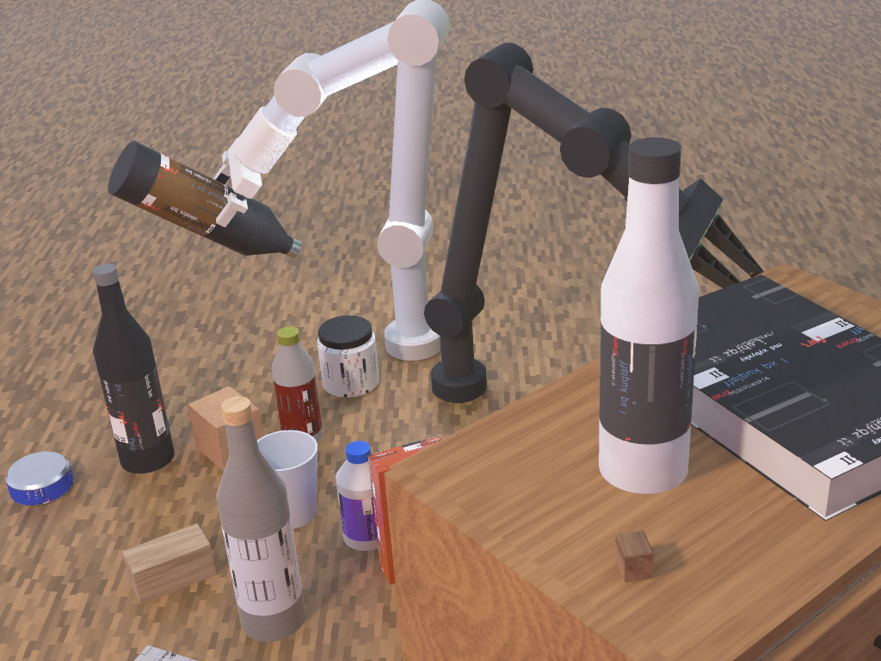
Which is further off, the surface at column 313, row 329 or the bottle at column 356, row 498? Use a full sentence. Of the surface at column 313, row 329 and the bottle at column 356, row 498, the one sitting further away is the surface at column 313, row 329.
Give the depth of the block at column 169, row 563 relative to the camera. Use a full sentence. The camera sees the block at column 169, row 563 at a depth of 1.40 m.
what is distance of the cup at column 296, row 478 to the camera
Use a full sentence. The distance from the camera to the cup at column 296, row 478 is 1.46 m.
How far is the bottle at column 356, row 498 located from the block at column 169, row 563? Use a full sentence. Measured in 3D, the distance from the bottle at column 356, row 498 to the block at column 169, row 563 is 0.24 m.
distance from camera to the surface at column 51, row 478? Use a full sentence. The surface at column 51, row 478 has a depth from the camera of 1.57 m.
